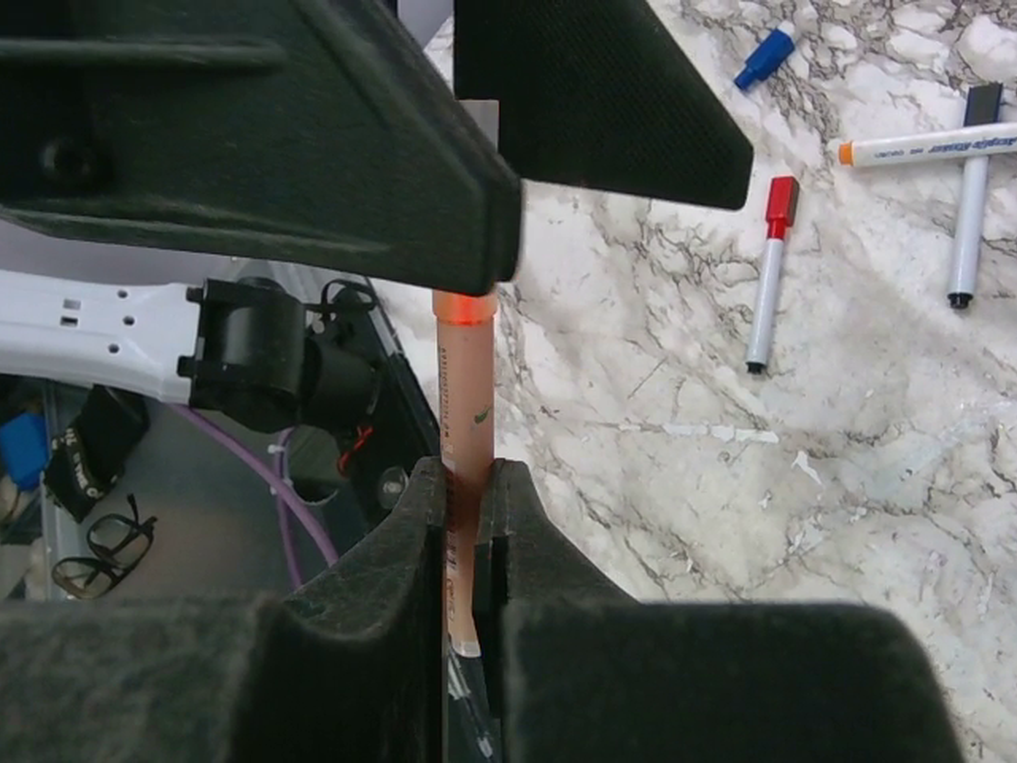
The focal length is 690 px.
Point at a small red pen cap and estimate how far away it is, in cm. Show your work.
Location: (782, 202)
Opposite edges: (776, 237), (786, 177)
Size in the image = √((786 − 776)² + (237 − 177)²) = 61 px
Actual size ≈ 3.1 cm
Depth = focal length × actual size ÷ size in the image = 690 × 3.1 ÷ 61 = 35.1 cm
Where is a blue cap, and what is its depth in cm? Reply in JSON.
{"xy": [773, 51], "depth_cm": 38.2}
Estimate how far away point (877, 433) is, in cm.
31.4
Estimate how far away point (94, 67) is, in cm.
9.8
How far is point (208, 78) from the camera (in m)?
0.09
